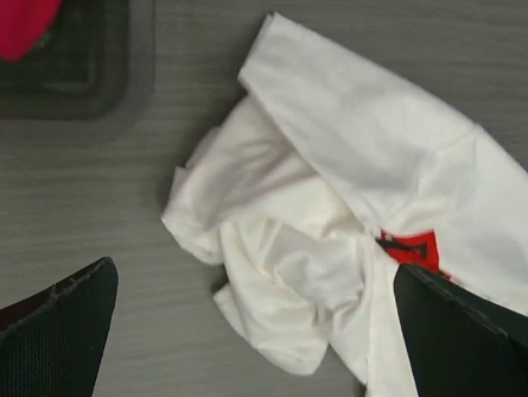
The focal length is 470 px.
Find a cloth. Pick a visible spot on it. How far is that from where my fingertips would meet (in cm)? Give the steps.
Where the fingertips would meet: pixel (259, 269), depth ~ 14.9 cm
Cloth: pixel (338, 164), depth ~ 32.8 cm
Ahead = object depth - fingertip depth = 32.8 - 14.9 = 17.9 cm
Right of the fingertips ~ 5.1 cm
Down from the fingertips ~ -5.1 cm
Distance = sqrt(ahead**2 + right**2 + down**2) = sqrt(17.9**2 + 5.1**2 + (-5.1)**2) = 19.3 cm
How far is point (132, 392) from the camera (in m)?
0.374
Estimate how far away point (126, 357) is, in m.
0.368
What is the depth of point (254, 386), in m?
0.403
